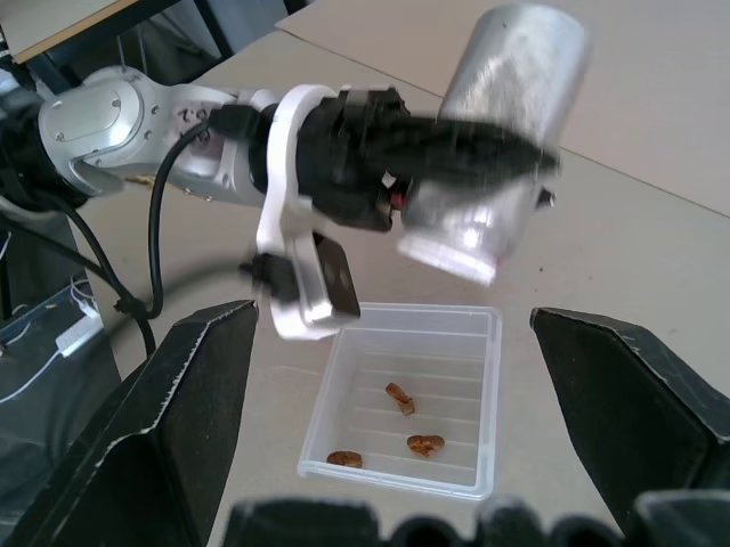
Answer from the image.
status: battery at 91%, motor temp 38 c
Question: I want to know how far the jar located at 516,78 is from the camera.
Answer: approximately 17.9 cm

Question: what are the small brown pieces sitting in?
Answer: a clear plastic tub

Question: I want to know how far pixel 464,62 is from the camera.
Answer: approximately 19.2 cm

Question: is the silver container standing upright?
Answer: no, it's tilted over in the air.

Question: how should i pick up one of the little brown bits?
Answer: pinch it gently

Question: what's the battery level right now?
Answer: 91%

